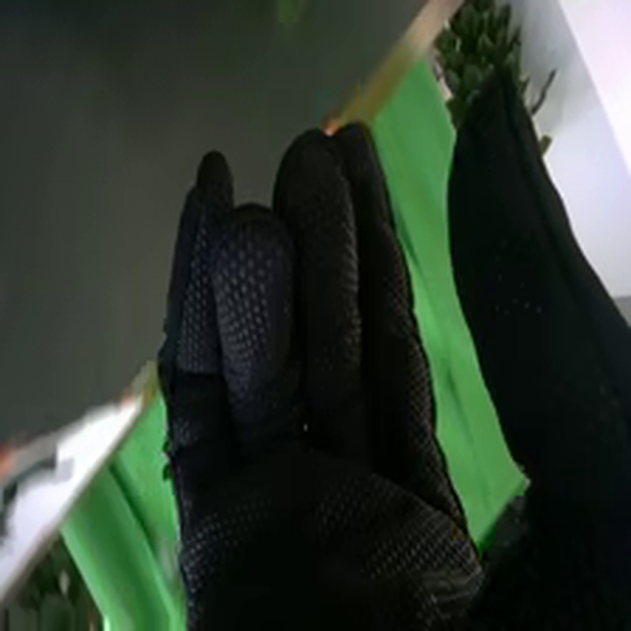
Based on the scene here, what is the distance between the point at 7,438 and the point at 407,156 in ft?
4.365

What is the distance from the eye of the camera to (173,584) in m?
1.321

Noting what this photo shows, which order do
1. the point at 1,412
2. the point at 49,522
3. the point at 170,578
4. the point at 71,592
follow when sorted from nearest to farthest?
the point at 1,412, the point at 49,522, the point at 170,578, the point at 71,592

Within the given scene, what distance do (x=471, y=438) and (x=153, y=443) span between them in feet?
4.589

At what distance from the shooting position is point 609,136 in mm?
2570

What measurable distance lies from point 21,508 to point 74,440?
0.050 meters

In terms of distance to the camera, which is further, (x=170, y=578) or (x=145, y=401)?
(x=170, y=578)

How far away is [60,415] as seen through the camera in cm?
24.0

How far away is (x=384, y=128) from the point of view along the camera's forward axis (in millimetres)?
1322

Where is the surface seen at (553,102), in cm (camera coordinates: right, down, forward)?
(207.6, -104.8, 278.6)

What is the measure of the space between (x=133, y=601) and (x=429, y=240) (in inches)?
59.00

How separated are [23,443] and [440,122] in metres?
1.442

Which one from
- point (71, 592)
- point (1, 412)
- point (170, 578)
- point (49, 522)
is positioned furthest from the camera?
point (71, 592)

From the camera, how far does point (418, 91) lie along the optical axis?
134.9 cm

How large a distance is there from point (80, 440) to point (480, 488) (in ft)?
5.050

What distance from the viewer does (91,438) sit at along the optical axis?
31.7 cm

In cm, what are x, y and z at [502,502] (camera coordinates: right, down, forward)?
(84.3, 48.7, 144.5)

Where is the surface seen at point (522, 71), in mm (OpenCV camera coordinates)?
(1882, -1255, 2909)

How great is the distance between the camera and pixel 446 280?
136.2 cm

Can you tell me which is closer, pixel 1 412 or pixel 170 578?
pixel 1 412

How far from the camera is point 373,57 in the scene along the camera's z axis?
324 millimetres

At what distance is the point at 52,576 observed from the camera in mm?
2291
